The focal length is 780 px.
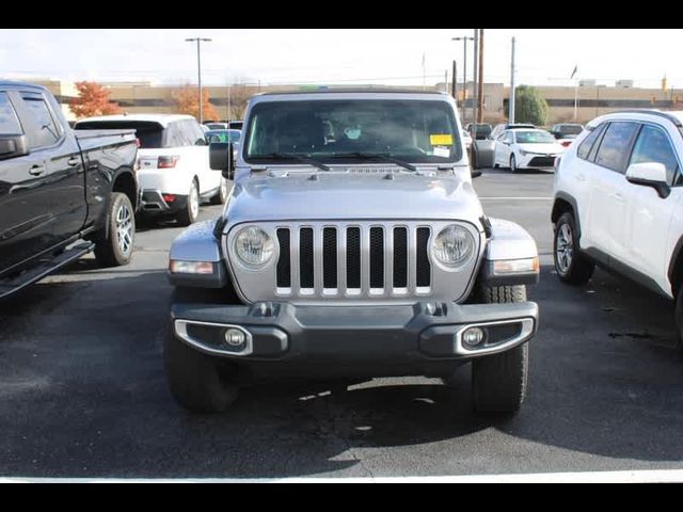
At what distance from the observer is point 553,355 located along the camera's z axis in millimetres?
5562

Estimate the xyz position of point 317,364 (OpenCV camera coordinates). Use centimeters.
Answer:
(-12, 52, 375)

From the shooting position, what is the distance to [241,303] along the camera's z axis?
4070 mm

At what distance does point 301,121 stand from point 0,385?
8.65ft

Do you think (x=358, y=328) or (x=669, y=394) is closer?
(x=358, y=328)

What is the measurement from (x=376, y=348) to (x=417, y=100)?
2.44 meters

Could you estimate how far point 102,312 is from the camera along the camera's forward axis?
6.84m

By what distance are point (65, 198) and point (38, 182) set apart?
0.63 meters

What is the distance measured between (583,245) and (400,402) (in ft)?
10.9

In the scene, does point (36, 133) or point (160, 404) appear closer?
point (160, 404)

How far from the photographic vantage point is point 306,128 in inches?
213

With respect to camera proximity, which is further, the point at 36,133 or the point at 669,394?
the point at 36,133

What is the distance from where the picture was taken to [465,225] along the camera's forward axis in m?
3.96

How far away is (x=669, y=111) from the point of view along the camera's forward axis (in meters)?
6.25

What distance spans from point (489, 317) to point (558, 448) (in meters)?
0.87

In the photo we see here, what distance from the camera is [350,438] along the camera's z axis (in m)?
4.16

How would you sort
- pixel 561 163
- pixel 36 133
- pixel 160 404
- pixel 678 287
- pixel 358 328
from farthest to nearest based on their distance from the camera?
pixel 561 163
pixel 36 133
pixel 678 287
pixel 160 404
pixel 358 328

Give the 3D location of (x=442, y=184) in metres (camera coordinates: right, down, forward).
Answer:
(0.60, -0.43, 4.67)

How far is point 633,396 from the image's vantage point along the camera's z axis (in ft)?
15.7

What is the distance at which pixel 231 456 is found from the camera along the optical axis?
12.9 ft

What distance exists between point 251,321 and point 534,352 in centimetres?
268

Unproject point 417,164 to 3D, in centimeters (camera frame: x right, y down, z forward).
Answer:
(51, -61, 525)

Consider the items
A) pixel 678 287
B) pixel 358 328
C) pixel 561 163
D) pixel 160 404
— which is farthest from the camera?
pixel 561 163
